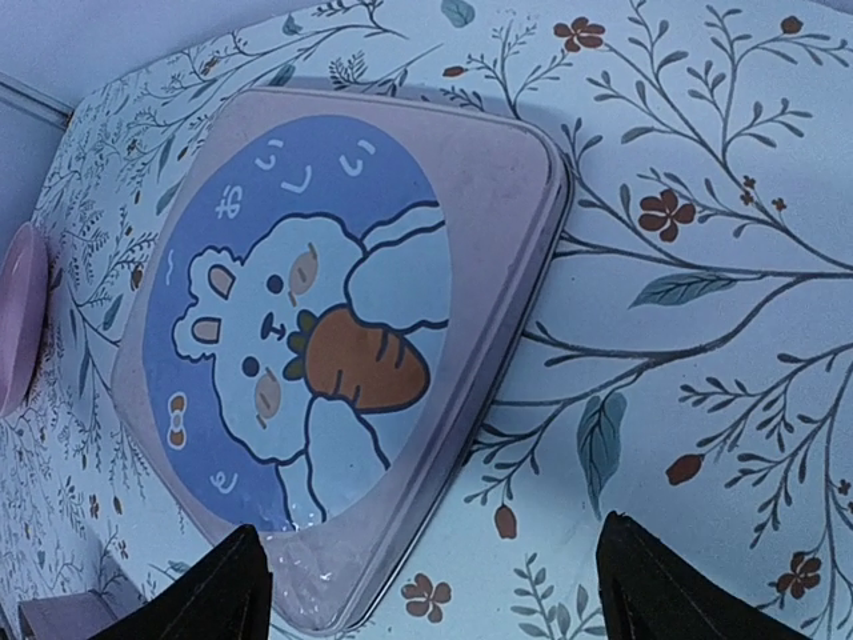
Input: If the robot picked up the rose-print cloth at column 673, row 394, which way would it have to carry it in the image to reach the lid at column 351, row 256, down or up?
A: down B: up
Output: B
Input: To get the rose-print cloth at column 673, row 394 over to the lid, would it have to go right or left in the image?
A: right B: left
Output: B
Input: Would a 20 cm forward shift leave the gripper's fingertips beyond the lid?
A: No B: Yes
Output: B
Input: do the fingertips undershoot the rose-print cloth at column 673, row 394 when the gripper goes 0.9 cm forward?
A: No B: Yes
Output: B
